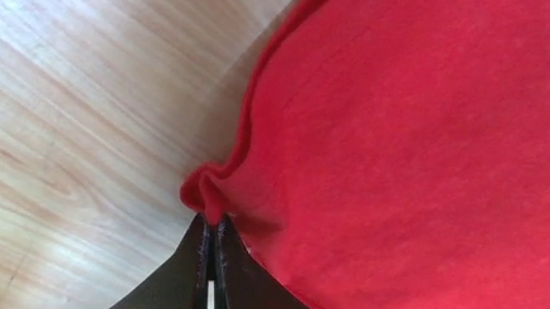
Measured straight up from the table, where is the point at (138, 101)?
Its height is 0.0 centimetres.
